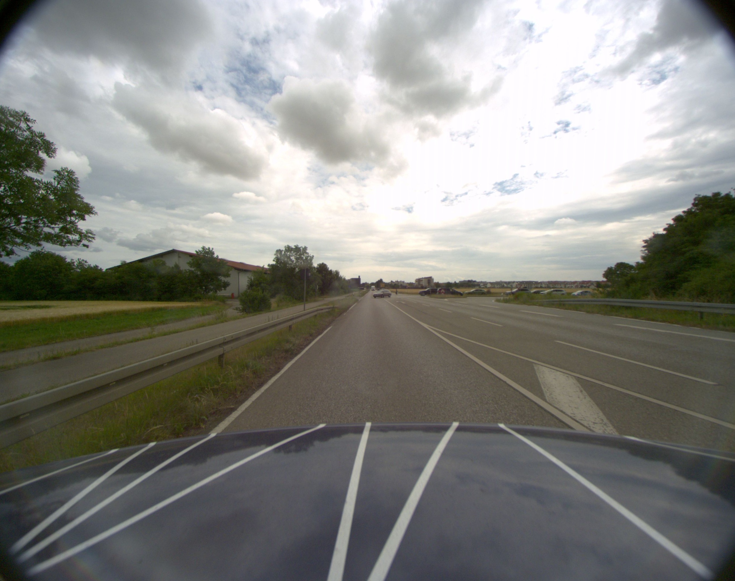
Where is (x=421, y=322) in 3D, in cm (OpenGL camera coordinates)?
(250, -139, -1230)

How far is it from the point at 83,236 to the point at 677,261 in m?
33.0

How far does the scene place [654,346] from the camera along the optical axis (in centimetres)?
652

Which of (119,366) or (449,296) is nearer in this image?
(119,366)

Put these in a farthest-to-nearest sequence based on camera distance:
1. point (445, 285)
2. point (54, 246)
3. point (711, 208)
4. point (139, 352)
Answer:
point (445, 285) → point (711, 208) → point (139, 352) → point (54, 246)

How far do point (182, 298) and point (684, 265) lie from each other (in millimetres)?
54133

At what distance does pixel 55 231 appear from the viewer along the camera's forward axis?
19.7 feet

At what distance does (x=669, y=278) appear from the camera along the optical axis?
2016cm

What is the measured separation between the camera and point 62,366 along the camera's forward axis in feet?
21.9

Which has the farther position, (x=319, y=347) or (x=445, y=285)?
(x=445, y=285)

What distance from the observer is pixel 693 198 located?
74.8 feet

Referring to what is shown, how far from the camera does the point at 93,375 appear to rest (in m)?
5.84

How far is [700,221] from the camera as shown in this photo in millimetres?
19877

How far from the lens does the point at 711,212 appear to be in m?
21.1

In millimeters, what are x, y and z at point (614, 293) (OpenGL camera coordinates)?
(14701, 12, -15460)

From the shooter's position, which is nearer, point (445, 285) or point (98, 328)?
point (98, 328)

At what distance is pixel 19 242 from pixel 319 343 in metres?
7.34

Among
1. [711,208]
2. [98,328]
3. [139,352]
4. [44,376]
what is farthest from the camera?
[711,208]

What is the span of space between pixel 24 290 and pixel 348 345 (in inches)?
2567

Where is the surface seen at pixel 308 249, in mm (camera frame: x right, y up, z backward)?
(-9237, 6645, -39470)

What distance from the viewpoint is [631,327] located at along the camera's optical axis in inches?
374

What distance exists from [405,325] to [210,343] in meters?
7.69

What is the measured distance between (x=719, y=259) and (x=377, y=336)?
1970cm
